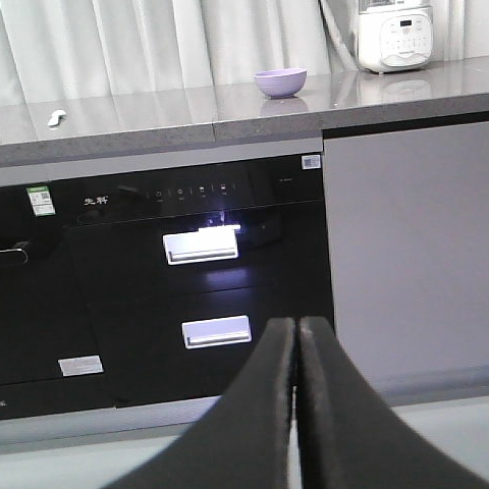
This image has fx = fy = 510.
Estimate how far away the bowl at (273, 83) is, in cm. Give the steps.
Actual size ≈ 11.3 cm
Edges: (257, 83), (304, 83)
Size in the image = 304 − 257 = 47 px
Distance = focal length × actual size / size in the image = 510 × 11.3 / 47 = 122.6 cm
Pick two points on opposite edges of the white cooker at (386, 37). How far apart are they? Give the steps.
Actual size ≈ 23.6 cm
Edges: (355, 37), (433, 37)
Size in the image = 433 − 355 = 78 px
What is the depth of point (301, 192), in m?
1.159
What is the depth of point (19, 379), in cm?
128.3
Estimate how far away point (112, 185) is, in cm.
112.5
